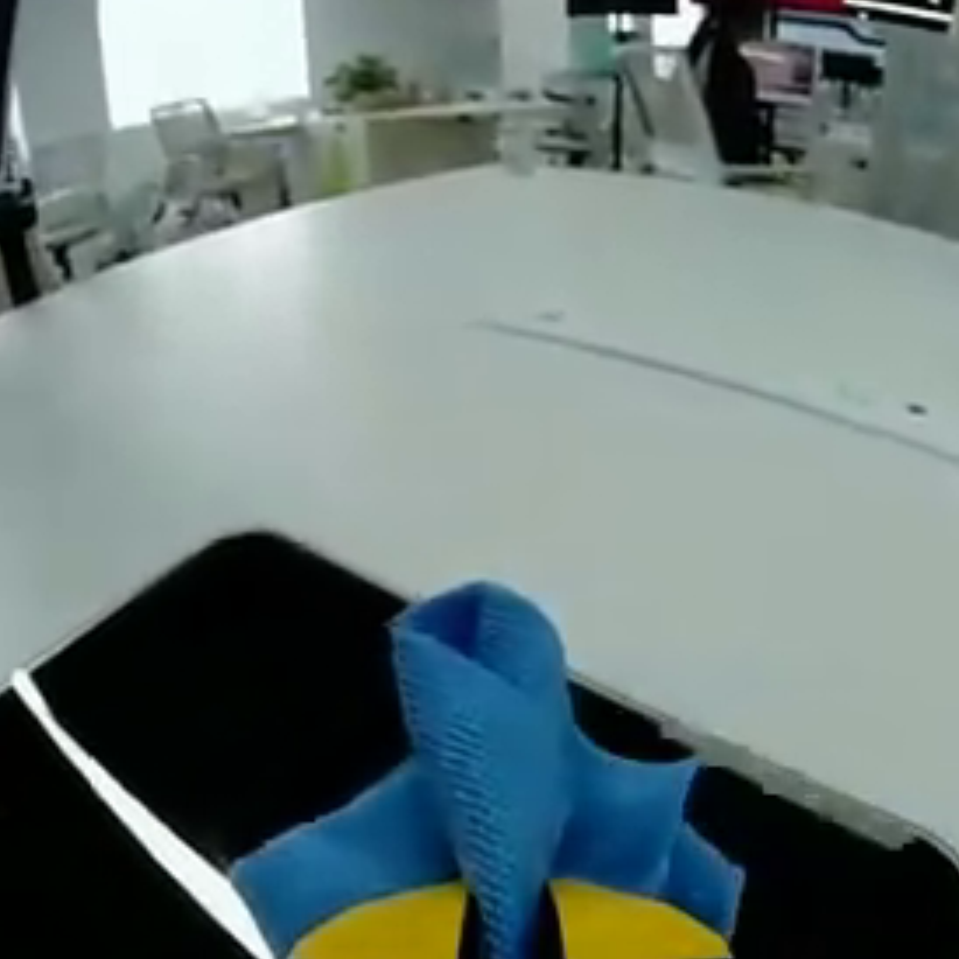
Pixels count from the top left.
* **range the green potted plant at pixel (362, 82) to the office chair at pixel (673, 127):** 100.9 inches
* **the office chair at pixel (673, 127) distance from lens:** 67.6 inches
